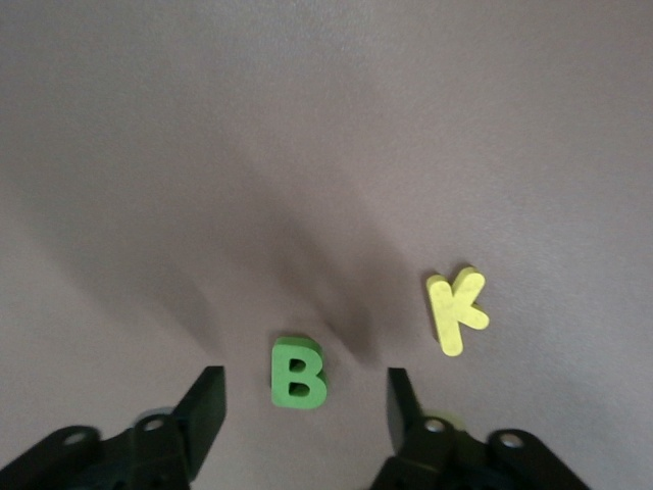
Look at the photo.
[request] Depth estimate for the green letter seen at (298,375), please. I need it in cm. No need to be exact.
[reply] 17 centimetres
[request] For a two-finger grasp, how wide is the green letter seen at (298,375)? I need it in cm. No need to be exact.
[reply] 2 centimetres
